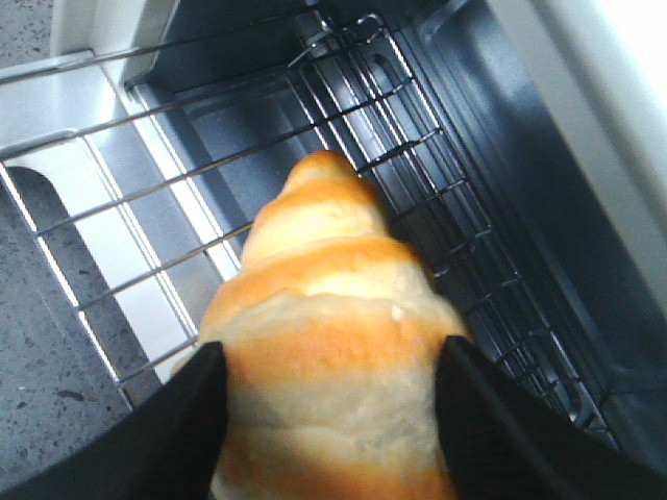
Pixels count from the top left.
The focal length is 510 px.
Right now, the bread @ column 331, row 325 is 0.014 metres from the gripper tips.
